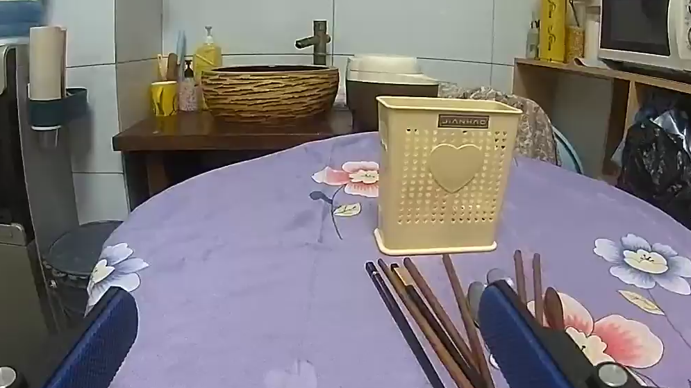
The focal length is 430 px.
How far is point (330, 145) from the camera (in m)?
0.775
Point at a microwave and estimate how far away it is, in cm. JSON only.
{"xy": [652, 19], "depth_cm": 78.6}
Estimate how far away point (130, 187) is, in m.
1.093
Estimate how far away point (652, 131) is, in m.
0.723
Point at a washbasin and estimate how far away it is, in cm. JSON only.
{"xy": [235, 91], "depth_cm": 101.8}
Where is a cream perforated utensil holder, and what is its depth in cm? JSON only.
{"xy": [444, 151], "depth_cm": 39.0}
